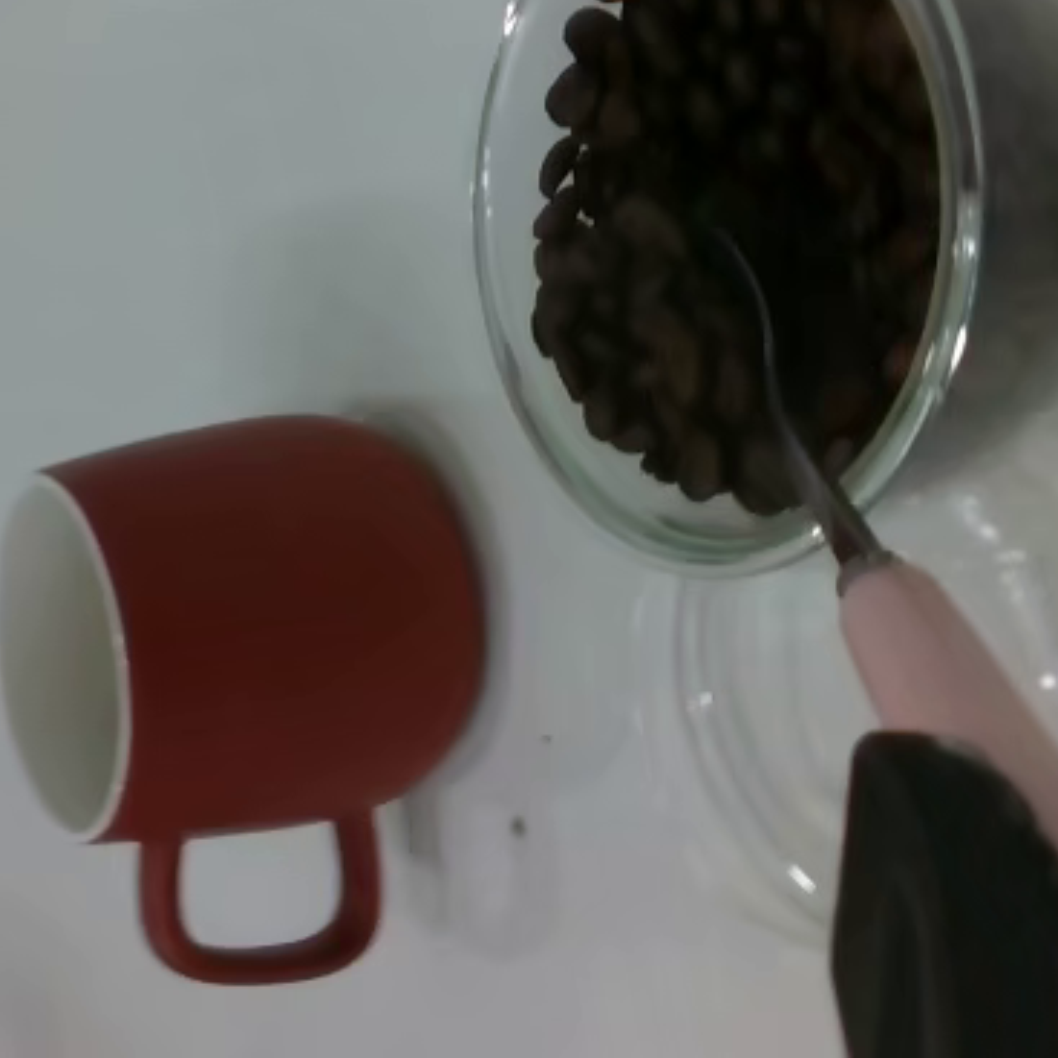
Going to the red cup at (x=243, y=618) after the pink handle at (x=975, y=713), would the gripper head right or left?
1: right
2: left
2

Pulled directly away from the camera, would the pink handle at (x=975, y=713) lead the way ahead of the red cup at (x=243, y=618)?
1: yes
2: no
2

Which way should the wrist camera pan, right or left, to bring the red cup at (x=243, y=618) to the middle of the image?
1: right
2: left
2

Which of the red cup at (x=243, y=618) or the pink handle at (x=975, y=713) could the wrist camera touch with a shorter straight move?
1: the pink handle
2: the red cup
1

